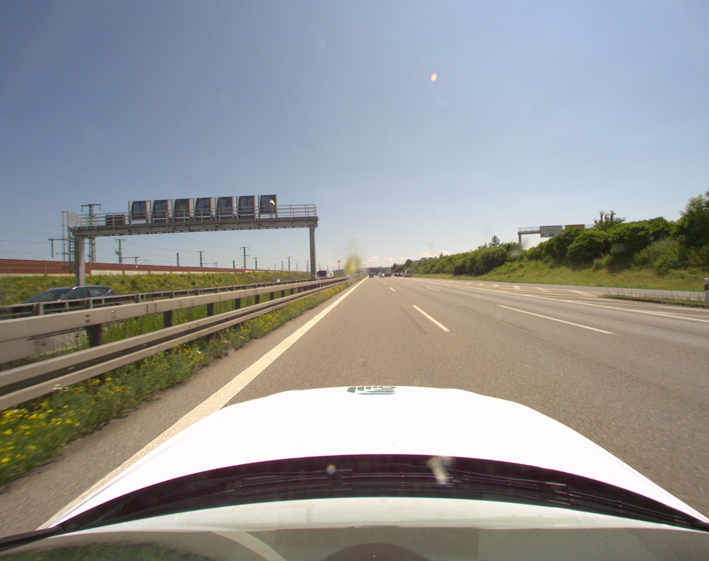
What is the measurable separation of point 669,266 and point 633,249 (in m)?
6.49

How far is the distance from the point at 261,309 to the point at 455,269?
2778 inches

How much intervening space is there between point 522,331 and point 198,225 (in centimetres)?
2579

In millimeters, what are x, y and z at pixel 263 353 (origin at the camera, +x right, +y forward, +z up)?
(-1697, 5726, -1355)

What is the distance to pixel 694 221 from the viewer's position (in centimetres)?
2567

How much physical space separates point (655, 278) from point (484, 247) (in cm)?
4149

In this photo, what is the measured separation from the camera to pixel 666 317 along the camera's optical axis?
8.66 metres

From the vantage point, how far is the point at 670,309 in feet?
33.5

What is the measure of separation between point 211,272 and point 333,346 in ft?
228

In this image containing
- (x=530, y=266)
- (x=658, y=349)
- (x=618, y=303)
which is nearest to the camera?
(x=658, y=349)

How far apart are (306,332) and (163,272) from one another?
55580mm

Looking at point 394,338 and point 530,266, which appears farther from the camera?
point 530,266

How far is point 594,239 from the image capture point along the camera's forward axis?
34.9 metres

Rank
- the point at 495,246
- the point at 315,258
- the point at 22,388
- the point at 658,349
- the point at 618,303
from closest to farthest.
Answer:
the point at 22,388, the point at 658,349, the point at 618,303, the point at 315,258, the point at 495,246

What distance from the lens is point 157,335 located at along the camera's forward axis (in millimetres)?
4505

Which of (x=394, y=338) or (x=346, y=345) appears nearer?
(x=346, y=345)

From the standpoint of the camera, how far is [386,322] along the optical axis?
915 centimetres

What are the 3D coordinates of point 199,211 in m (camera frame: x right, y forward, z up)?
(-13.40, 26.45, 5.91)

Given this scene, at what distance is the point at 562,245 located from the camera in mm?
41627

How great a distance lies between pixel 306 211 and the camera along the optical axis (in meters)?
24.7

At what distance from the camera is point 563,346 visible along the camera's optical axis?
5.73m

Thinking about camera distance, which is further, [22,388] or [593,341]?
[593,341]

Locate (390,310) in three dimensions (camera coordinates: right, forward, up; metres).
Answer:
(1.44, 11.69, -1.17)
